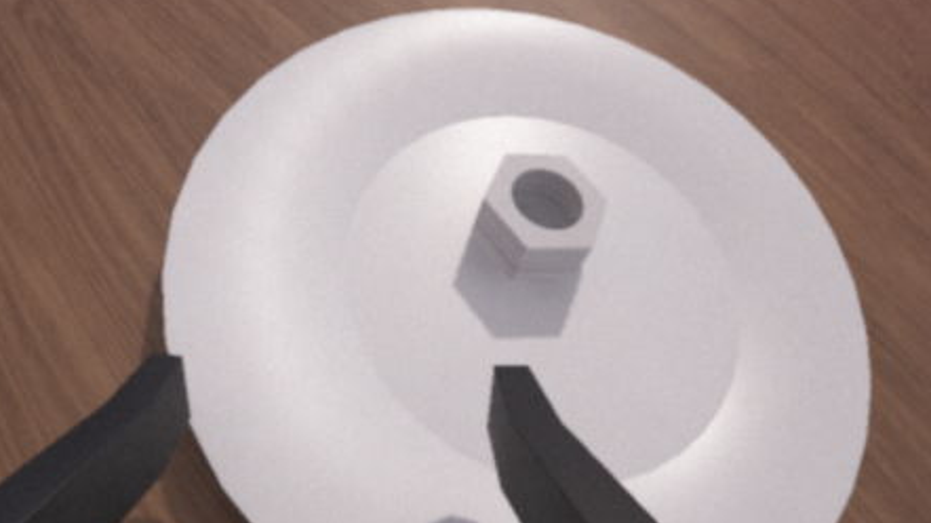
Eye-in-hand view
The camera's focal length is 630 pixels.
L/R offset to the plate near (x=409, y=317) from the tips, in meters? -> right: 0.016 m
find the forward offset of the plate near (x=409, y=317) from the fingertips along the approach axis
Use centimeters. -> 4.0 cm
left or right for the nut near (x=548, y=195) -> right
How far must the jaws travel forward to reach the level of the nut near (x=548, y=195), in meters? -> 0.068 m
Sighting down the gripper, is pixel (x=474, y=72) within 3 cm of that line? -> no
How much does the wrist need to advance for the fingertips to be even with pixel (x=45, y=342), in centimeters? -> 2.6 cm
